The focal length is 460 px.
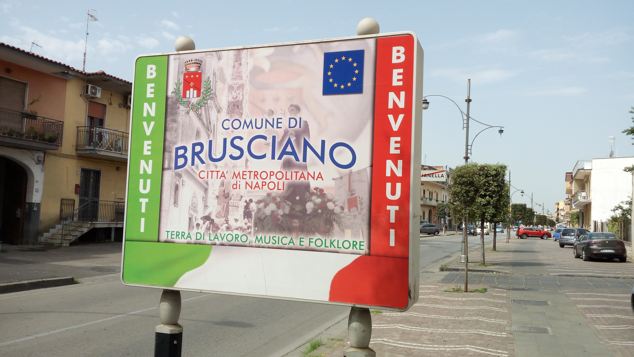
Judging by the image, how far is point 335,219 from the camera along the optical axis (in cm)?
226

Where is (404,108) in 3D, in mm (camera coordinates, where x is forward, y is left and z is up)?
(2174, -414, 334)

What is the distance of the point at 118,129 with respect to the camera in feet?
79.5

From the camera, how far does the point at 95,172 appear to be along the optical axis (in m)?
23.2

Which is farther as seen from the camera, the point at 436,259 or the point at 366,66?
the point at 436,259

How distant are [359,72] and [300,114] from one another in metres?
0.37

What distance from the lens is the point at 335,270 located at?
2.26 metres

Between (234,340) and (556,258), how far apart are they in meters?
22.5

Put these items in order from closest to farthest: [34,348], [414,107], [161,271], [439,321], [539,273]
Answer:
[414,107] → [161,271] → [34,348] → [439,321] → [539,273]

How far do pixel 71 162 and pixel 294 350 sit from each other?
19.5 m

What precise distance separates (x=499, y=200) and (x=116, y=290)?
14.4 m

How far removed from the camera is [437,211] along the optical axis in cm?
7081

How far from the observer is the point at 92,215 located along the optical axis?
22641 millimetres

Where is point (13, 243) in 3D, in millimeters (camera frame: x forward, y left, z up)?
(20172, 13326, -2874)

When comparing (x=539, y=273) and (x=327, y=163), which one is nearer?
(x=327, y=163)

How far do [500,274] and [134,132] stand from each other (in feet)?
50.9

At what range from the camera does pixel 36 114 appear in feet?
65.0

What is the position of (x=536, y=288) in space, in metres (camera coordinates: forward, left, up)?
(12.35, -5.90, -2.97)

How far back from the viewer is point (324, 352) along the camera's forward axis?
19.0ft

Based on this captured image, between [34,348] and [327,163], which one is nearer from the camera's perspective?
[327,163]

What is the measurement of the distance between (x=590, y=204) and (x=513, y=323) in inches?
2108

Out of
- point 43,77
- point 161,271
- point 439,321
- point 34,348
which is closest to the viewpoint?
point 161,271

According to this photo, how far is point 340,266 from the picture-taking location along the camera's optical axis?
88.7 inches
